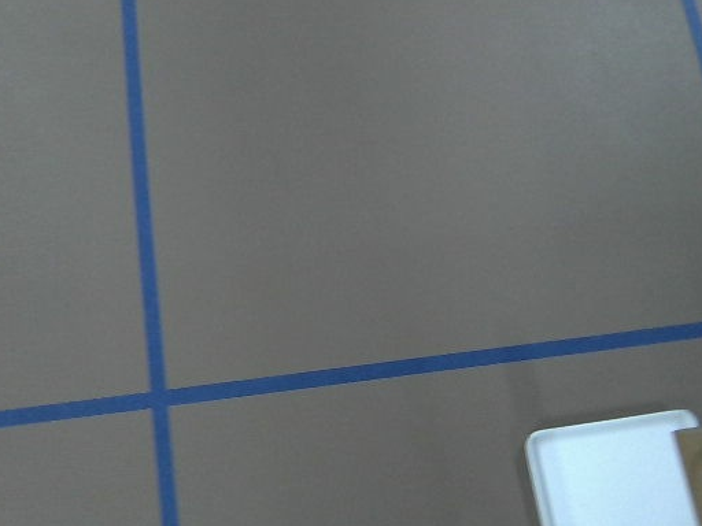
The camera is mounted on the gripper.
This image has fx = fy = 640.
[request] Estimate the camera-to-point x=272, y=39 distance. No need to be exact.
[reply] 45 cm
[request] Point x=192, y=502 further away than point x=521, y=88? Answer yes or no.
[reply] no
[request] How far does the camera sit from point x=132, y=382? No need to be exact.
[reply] 39 cm
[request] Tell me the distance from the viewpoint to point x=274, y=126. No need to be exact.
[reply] 43 cm
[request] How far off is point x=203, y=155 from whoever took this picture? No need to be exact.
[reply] 43 cm
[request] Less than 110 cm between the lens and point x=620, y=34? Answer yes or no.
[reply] yes
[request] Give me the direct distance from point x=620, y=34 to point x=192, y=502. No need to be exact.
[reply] 42 cm
